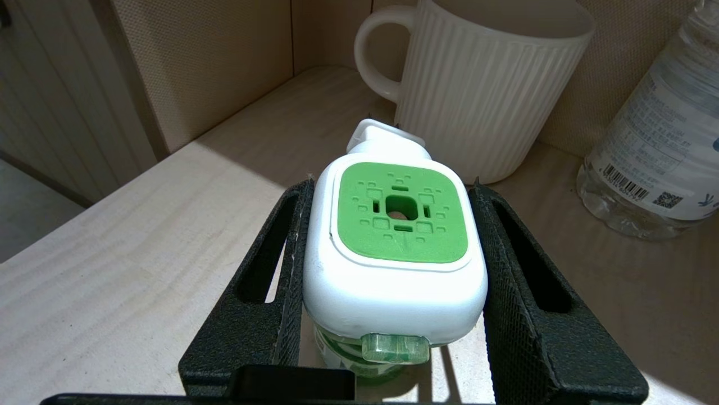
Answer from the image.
[request] I'd like to know which is nearer the camera: the shelf at x=140, y=265 or the point at x=641, y=199.
[reply] The shelf at x=140, y=265
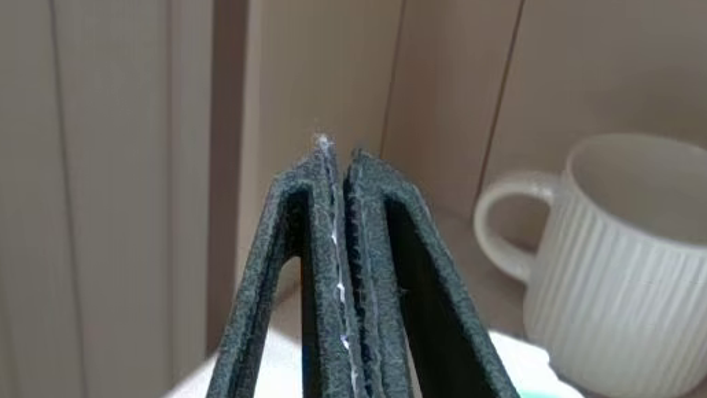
[request] I'd like to know which is nearer the camera: the point at x=113, y=232 or the mug at x=637, y=264.
[reply] The mug at x=637, y=264
